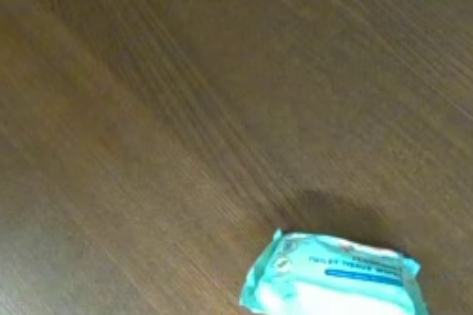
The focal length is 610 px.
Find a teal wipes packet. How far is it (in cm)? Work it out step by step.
Pixel: (334, 283)
Edges: (253, 266), (424, 305)
Size in pixels = √((424 - 253)² + (305 - 266)²) = 175 px
Actual size ≈ 11.2 cm
Distance from the camera = focal length × actual size / size in pixels = 610 × 11.2 / 175 = 39.0 cm
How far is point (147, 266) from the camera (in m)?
0.455
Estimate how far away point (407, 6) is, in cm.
49.6
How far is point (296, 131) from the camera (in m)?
0.474
